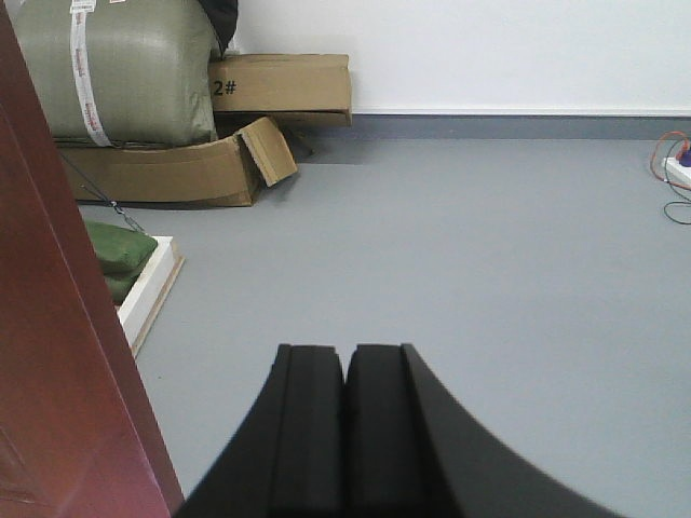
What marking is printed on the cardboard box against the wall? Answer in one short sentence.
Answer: The box is marked "2#" in dark print.
The surface at [583, 348] — depth, in m? Just the number.
Answer: 1.34
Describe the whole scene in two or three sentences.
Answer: The view looks across a mostly empty grey floor towards a white wall with a grey strip along its base. Cardboard boxes and green bundles sit on the left beside a shiny reddish-brown panel, and some wires lie near a white object on the right. Two dark gripper fingers reach in from the bottom.
What is the direct line distance between the surface at [668, 140] and the green sack near [120, 65], in m? Just the number.
Answer: 2.10
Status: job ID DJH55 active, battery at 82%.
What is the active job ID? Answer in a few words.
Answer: Job ID DJH55
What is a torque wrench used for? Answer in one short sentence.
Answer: It is used to tighten a nut or bolt to a set torque.
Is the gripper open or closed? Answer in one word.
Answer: Closed
Which lies at the greater depth: the surface at [668, 140] or the green sack near [120, 65]?
Answer: surface at [668, 140]
